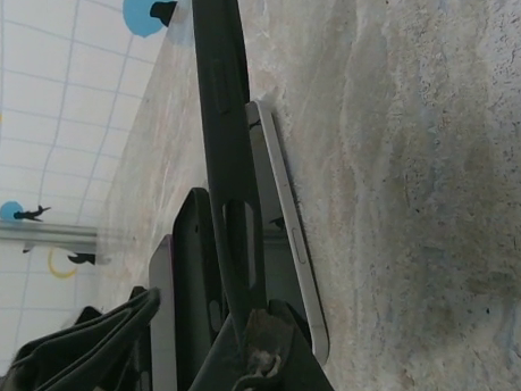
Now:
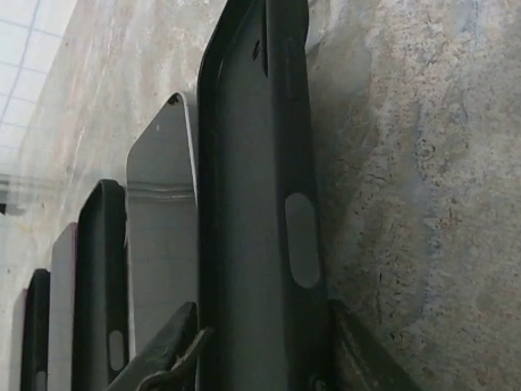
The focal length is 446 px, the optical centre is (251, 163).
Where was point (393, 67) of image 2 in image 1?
[400, 43]
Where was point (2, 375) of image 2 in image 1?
out of view
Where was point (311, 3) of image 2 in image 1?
[343, 17]
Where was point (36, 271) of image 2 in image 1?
[134, 288]
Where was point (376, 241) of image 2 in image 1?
[401, 155]
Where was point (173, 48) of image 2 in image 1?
hidden
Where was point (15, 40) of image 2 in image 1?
[104, 104]
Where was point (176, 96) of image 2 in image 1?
[251, 104]
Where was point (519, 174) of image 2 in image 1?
[478, 82]
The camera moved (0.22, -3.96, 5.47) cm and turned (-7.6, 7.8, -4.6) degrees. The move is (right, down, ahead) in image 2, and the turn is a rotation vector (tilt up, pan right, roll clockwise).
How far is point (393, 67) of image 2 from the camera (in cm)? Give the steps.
Match in image 1: (400, 43)
Lens distortion: small
With the camera's turn undone = (400, 43) rotated by (7.6, -7.8, 4.6) degrees = (351, -7)
Parallax in y = -7 - 67 = -74 px
Pixels from centre = -7 - 163 = -170 px
Depth = (focal length * move down - pixels from centre * move ahead) / parallax = (446 * (-3.96) - (-170) * 5.47) / (-74) = (-1766.16 - (-929.9)) / (-74) = -836.26 / (-74) = 11.3 cm
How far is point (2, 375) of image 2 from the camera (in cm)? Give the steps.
Match in image 1: out of view, so can't triangulate
Estimated depth ≈ 54.9 cm
